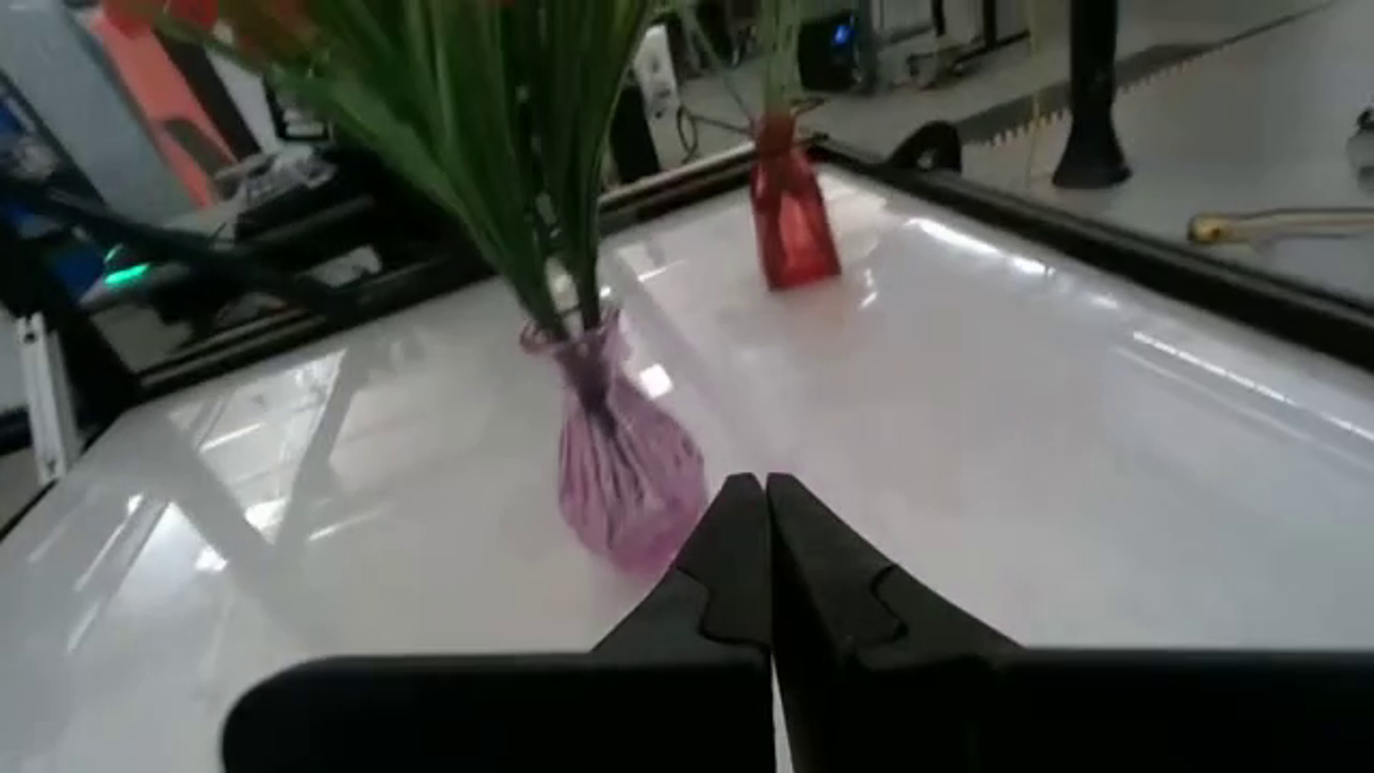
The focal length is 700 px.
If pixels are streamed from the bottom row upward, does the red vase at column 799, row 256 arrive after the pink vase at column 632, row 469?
yes
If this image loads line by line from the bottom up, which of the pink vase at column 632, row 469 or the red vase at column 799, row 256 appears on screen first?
the pink vase
